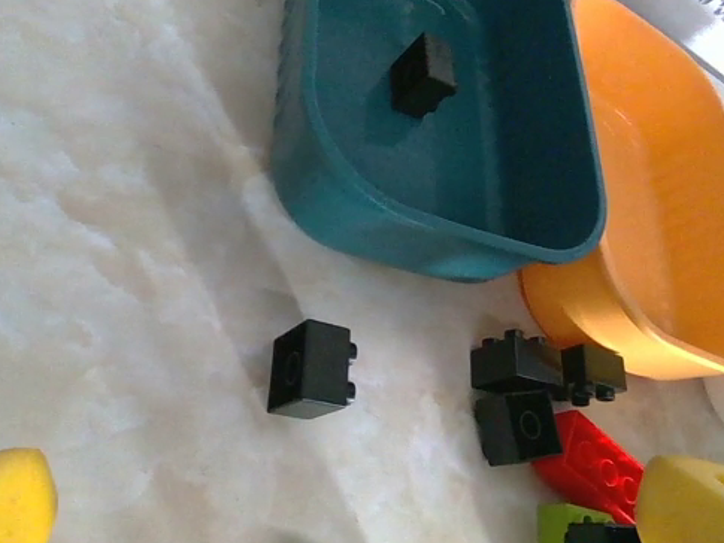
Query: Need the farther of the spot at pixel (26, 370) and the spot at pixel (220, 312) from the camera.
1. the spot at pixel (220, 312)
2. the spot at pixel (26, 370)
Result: 1
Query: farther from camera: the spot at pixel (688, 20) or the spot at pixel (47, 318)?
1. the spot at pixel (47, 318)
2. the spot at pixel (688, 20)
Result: 2
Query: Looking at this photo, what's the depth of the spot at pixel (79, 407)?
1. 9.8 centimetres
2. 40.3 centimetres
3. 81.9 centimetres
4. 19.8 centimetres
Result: 4
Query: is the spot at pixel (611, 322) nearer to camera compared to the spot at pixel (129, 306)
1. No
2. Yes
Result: 1
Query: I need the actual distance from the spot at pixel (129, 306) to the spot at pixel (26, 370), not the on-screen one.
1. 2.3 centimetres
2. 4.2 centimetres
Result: 2
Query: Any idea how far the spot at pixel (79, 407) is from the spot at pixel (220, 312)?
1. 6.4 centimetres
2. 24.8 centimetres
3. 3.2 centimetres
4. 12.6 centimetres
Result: 1
